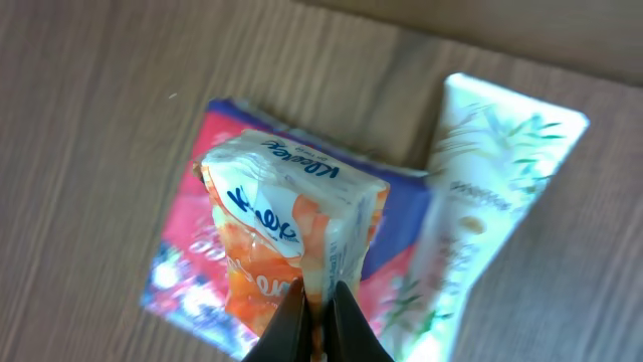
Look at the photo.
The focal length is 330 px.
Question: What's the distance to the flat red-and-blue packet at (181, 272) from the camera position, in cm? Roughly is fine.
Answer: approximately 17 centimetres

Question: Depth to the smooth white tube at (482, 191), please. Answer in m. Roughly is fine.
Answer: approximately 0.17 metres

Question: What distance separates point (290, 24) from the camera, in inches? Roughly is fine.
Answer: approximately 9 inches

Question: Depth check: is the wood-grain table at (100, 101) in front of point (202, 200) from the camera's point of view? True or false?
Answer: false

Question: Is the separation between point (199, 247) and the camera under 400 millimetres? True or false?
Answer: true

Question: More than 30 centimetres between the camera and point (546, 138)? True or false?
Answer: false

